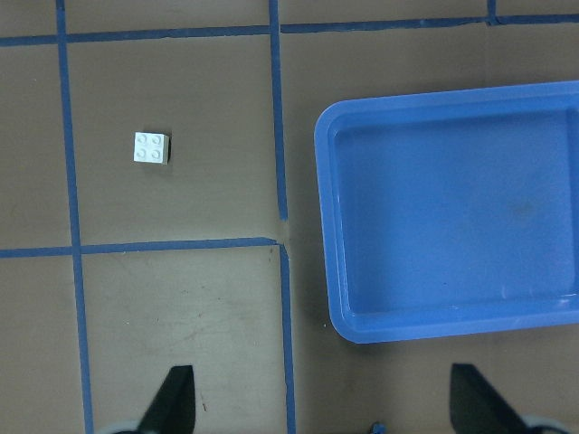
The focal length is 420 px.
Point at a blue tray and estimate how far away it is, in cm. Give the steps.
Location: (449, 189)
Opposite edges: (445, 93), (465, 333)
Span in pixels = sqrt((465 - 445)^2 + (333 - 93)^2) = 241 px
Real span ≈ 26.3 cm
Distance = focal length * real span / span in pixels = 420 * 26.3 / 241 = 45.8 cm
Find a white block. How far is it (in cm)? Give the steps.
Location: (151, 145)
Opposite edges: (135, 147), (168, 149)
Span in pixels = sqrt((168 - 135)^2 + (149 - 147)^2) = 33 px
Real span ≈ 3.6 cm
Distance = focal length * real span / span in pixels = 420 * 3.6 / 33 = 45.8 cm
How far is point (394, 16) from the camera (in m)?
0.472
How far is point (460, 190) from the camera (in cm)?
48.3
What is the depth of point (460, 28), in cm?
47.3
